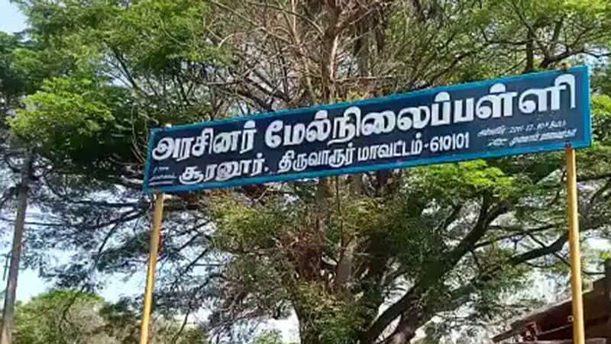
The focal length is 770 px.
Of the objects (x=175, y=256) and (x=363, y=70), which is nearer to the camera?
(x=363, y=70)

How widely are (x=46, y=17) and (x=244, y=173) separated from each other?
9.09m

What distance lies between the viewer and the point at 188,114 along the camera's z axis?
437 inches

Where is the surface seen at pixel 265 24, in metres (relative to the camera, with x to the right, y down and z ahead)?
(-0.48, -1.76, 9.20)

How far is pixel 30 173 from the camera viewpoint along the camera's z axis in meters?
14.1

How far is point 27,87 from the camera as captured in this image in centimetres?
1338

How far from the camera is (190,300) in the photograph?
1196 cm

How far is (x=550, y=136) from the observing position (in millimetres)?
4492

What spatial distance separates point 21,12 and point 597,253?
10455mm

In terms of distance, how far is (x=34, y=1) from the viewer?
1315 cm

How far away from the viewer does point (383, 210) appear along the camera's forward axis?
31.0ft

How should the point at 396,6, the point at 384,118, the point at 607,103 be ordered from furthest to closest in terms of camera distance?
1. the point at 396,6
2. the point at 607,103
3. the point at 384,118

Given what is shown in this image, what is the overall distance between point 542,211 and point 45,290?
9352 millimetres

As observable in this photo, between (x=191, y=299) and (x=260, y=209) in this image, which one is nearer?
(x=260, y=209)

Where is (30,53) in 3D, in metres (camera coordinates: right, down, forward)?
(-4.70, -2.03, 13.17)

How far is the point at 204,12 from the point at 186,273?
13.6 feet

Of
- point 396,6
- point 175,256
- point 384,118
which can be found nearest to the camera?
point 384,118

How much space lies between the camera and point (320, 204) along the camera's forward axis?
940cm

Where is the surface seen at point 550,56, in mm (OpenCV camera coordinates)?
(3177, -1507, 10023)

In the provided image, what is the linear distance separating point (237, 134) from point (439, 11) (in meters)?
6.03

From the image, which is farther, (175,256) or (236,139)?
(175,256)

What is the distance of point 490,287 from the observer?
10453 mm

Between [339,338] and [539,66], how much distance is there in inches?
176
